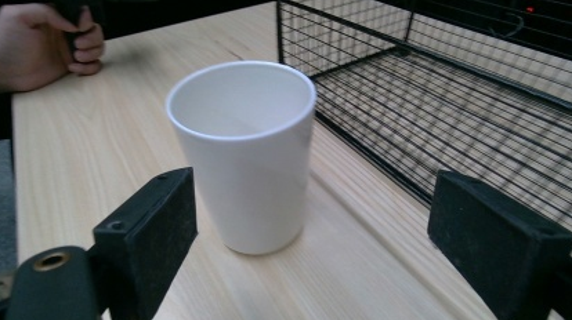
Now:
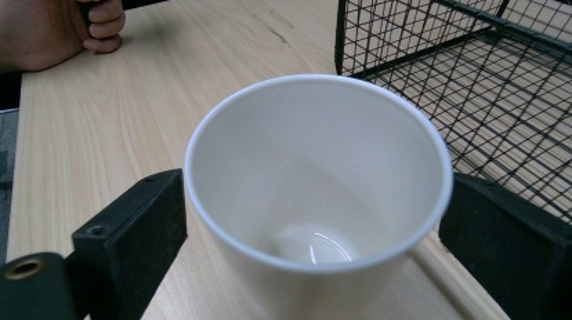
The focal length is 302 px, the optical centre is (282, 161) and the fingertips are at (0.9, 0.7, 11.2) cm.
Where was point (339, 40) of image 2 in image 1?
[280, 54]
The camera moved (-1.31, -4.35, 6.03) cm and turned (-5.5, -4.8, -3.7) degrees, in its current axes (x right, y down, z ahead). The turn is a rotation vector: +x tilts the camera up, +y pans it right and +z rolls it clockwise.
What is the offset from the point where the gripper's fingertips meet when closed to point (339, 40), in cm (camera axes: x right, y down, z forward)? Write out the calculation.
Same point in image 1: (280, 54)
Lens distortion: small
Without the rotation = (280, 54) rotated by (5.5, 4.8, 3.7) degrees = (314, 21)
Shift in x = 314 - 339 = -25 px
Pixels from centre = 314 - 282 = 32 px
Depth = (focal length × move right - pixels from centre × move ahead) / shift = (302 × (-1.31) - 32 × 6.03) / (-25) = (-395.62 - 192.96) / (-25) = -588.58 / (-25) = 23.5 cm
Right of the camera = (x - centre x) × depth / focal length = (339 - 282) × 23.5 / 302 = 4.4 cm
Down from the camera = (y - centre y) × depth / focal length = (40 - 161) × 23.5 / 302 = -9.4 cm
Offset = (right, down, depth) - fingertips = (4.4, -9.4, 23.5) - (0.9, 0.7, 11.2) = (3.5, -10.1, 12.3) cm
Between the fingers? no
